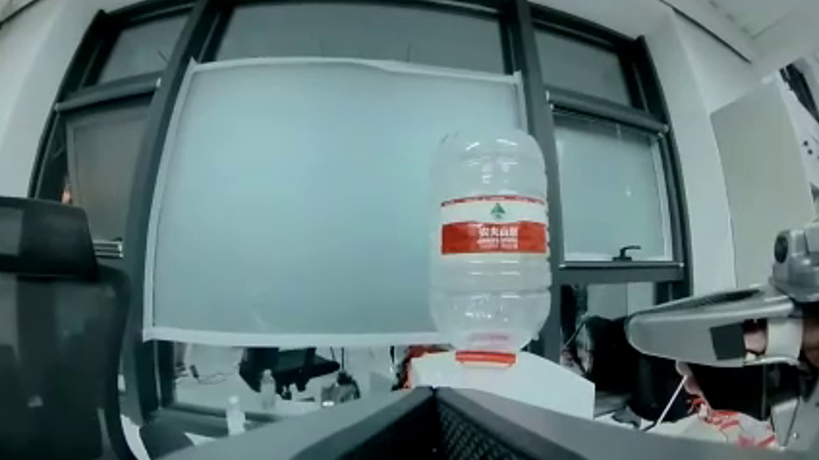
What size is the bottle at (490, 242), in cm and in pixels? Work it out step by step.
Actual size ≈ 40.3 cm
Edges: (490, 136), (490, 362)
Size in pixels = 362 − 136 = 226 px
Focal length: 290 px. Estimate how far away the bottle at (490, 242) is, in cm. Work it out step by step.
Distance from the camera = focal length × actual size ÷ size in pixels = 290 × 40.3 ÷ 226 = 51.7 cm
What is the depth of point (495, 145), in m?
0.505
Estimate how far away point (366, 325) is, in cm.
103.7
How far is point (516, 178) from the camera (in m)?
0.495
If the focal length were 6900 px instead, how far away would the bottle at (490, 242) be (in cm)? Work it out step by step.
Distance from the camera = focal length × actual size ÷ size in pixels = 6900 × 40.3 ÷ 226 = 1230.4 cm
